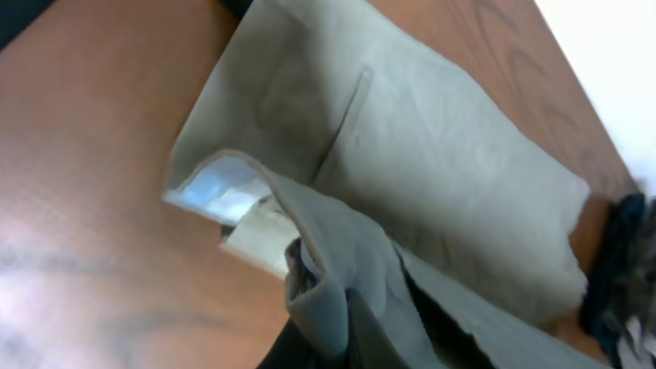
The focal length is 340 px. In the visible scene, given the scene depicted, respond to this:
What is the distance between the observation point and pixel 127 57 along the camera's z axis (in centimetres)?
22.2

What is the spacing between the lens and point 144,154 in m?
0.227

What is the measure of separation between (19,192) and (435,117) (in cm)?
34.5

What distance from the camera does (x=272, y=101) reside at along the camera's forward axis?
10.72 inches

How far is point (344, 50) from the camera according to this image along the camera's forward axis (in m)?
0.306

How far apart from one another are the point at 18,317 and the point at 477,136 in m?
0.432

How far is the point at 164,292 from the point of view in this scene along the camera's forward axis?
234 millimetres

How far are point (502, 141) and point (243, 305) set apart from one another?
364 mm

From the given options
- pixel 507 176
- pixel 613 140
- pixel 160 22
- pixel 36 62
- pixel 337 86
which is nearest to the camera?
pixel 36 62

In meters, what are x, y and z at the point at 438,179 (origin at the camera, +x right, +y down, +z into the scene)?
(0.120, -0.005, 0.370)

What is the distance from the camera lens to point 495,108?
16.59 inches

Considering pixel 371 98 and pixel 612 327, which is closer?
pixel 371 98

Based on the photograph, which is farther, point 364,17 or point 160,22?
point 364,17

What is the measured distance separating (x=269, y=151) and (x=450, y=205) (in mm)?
219

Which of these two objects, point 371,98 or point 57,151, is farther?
point 371,98

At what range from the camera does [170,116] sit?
235 millimetres

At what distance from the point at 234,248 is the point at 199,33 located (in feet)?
0.519

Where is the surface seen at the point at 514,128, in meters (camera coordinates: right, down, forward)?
(0.245, -0.074, 0.444)

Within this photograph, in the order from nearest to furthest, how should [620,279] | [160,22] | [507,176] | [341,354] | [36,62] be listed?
[341,354] < [36,62] < [160,22] < [507,176] < [620,279]

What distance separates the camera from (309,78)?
0.947 ft

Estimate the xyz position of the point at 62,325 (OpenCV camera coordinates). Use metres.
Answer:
(-0.160, 0.085, 0.205)

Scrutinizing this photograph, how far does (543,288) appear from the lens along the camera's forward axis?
1.607 feet

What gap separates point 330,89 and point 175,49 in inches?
4.91
